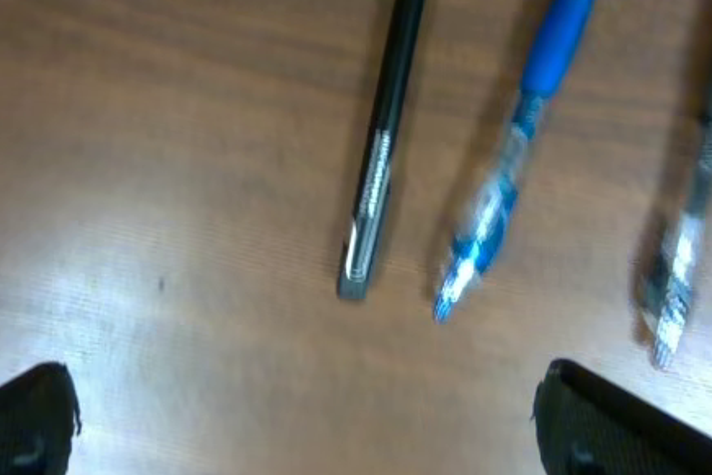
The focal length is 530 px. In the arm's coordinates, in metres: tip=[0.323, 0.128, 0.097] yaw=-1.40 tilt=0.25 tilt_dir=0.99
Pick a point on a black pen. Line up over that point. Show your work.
Black pen: at (373, 186)
Going straight down, the gripper lands at: (365, 221)
Error right in the image: about 0.002 m
Error up in the image: about 0.013 m
Image right, in the arm's axes = (cos(yaw), sin(yaw)) = (cos(-1.40), sin(-1.40)) = (0.170, -0.985)
Image up, in the arm's axes = (-sin(yaw), cos(yaw)) = (0.985, 0.170)
Move = error right * image right + error up * image up = 0.002 * (0.170, -0.985) + 0.013 * (0.985, 0.170) = (0.013, 0.000) m
Target = tip + move = (0.323, 0.128) + (0.013, 0.000) = (0.336, 0.128) m
Distance to move = sqrt(0.013^2 + 0.000^2) = 0.013 m
Already lined up (within 0.02 m)? 0.013 < 0.02, so yes
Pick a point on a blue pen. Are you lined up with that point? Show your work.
Blue pen: at (479, 239)
Going straight down, the gripper lands at: (365, 221)
Error right in the image: about 0.040 m
Error up in the image: about -0.005 m
Image right, in the arm's axes = (cos(yaw), sin(yaw)) = (cos(-1.40), sin(-1.40)) = (0.170, -0.985)
Image up, in the arm's axes = (-sin(yaw), cos(yaw)) = (0.985, 0.170)
Move = error right * image right + error up * image up = 0.040 * (0.170, -0.985) + (-0.005) * (0.985, 0.170) = (0.002, -0.040) m
Target = tip + move = (0.323, 0.128) + (0.002, -0.040) = (0.325, 0.088) m
Distance to move = sqrt(0.002^2 + (-0.040)^2) = 0.040 m
Lined up (within 0.02 m)? 0.040 >= 0.02, so no
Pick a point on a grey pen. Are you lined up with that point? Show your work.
Grey pen: at (670, 276)
Going straight down, the gripper lands at: (365, 221)
Error right in the image: about 0.104 m
Error up in the image: about -0.014 m
Image right, in the arm's axes = (cos(yaw), sin(yaw)) = (cos(-1.40), sin(-1.40)) = (0.170, -0.985)
Image up, in the arm's axes = (-sin(yaw), cos(yaw)) = (0.985, 0.170)
Move = error right * image right + error up * image up = 0.104 * (0.170, -0.985) + (-0.014) * (0.985, 0.170) = (0.004, -0.105) m
Target = tip + move = (0.323, 0.128) + (0.004, -0.105) = (0.327, 0.023) m
Distance to move = sqrt(0.004^2 + (-0.105)^2) = 0.105 m
Lined up (within 0.02 m)? 0.105 >= 0.02, so no
